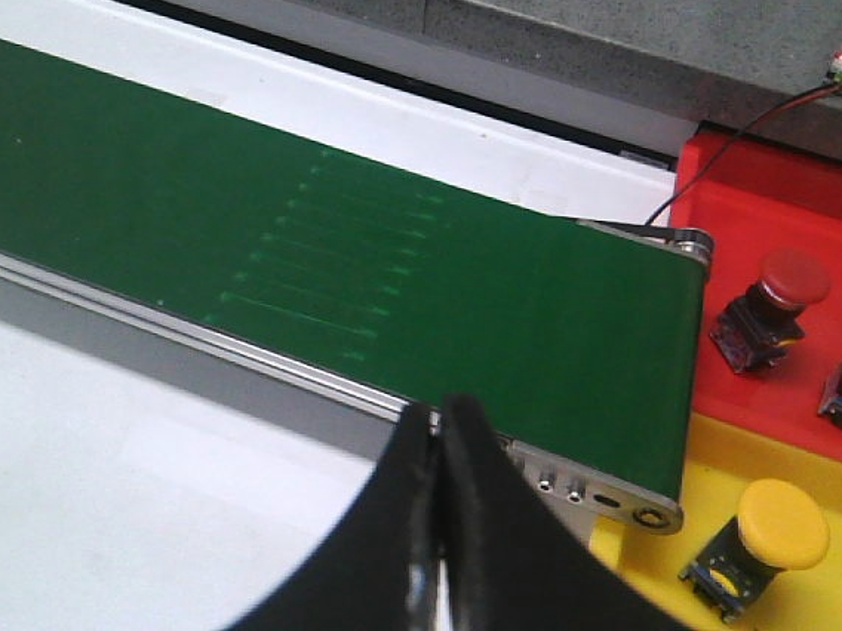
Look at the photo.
### If you stood behind the lens, would the red button at [795, 276] be on your right compared to the green conveyor belt at [409, 283]?
yes

### If you listed the objects in the order a Hebrew reader scans a line, which comes last, the red button at [795, 276] or the green conveyor belt at [409, 283]?
the green conveyor belt

